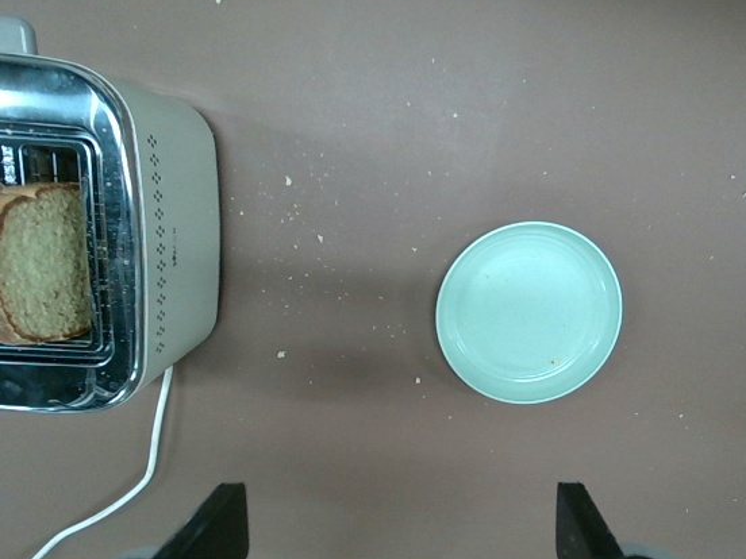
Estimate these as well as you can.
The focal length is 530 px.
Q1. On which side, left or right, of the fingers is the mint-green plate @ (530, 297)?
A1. right

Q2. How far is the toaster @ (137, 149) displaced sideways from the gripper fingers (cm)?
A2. left: 19.6 centimetres

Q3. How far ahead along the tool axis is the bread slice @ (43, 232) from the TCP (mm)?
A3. 185 millimetres

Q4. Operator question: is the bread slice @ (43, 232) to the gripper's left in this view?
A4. yes

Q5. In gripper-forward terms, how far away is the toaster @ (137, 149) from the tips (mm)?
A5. 206 millimetres

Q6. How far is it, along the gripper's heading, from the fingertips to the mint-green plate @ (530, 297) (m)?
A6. 0.402 metres

